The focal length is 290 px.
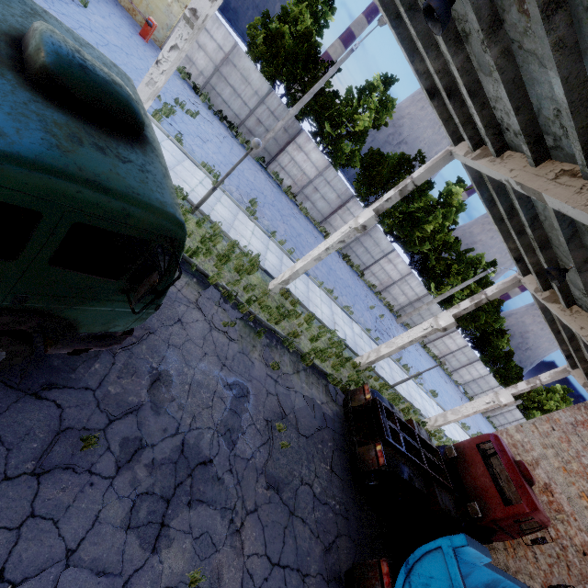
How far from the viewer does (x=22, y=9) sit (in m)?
2.89

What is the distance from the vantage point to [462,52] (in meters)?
5.86

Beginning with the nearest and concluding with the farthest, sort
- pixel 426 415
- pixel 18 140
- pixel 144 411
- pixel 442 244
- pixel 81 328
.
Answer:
1. pixel 18 140
2. pixel 81 328
3. pixel 144 411
4. pixel 426 415
5. pixel 442 244

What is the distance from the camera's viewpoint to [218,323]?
8.20m

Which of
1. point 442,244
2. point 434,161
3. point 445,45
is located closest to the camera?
point 445,45

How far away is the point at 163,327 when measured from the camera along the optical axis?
681 centimetres

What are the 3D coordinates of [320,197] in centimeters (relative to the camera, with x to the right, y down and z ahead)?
(204, -747, 2288)

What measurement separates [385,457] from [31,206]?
973cm

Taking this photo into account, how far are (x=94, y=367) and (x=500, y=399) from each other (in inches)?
716

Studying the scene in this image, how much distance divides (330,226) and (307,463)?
63.3 feet

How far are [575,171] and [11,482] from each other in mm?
9768

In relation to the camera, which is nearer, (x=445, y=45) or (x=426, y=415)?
(x=445, y=45)

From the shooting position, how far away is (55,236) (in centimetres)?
249

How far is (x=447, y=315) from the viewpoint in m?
12.5

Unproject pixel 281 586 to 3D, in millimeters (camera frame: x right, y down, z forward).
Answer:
(-237, 5591, 5617)

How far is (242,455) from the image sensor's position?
6547 mm

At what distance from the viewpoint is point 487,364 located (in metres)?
41.9

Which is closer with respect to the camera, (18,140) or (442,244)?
(18,140)

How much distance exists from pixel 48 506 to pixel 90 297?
9.56 ft

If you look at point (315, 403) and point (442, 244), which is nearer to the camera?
point (315, 403)

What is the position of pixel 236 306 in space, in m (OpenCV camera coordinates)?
(-1.85, 0.40, 9.45)

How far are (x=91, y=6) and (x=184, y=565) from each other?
21.0m

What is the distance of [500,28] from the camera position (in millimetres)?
4711
